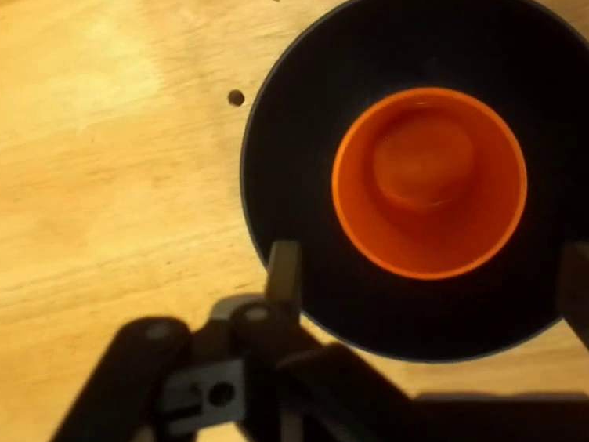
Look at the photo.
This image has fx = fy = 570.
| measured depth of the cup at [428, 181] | 305 millimeters |
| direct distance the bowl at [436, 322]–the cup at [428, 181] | 76 millimeters |
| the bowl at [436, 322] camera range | 278 millimeters |
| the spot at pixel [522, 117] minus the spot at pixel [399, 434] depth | 193 millimeters |
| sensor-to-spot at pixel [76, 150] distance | 352 millimeters |
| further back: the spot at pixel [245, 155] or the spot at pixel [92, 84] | The spot at pixel [92, 84] |
